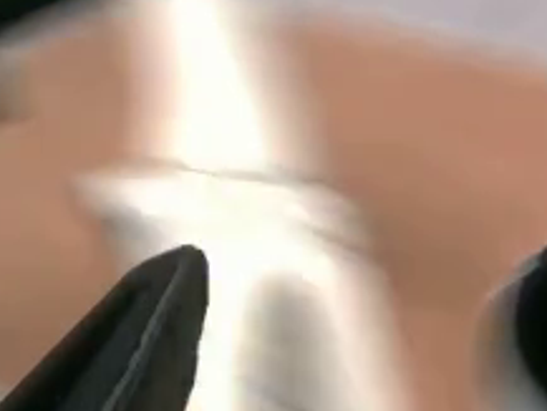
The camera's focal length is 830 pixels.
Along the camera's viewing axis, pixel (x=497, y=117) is 33.7 inches out.
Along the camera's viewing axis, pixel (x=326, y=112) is 37.2 inches out.
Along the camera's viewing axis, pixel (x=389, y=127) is 34.8 inches out.
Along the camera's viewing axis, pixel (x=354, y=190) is 31.6 inches out.
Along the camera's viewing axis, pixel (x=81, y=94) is 43.7 inches out.
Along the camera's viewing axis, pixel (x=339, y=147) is 34.5 inches out.
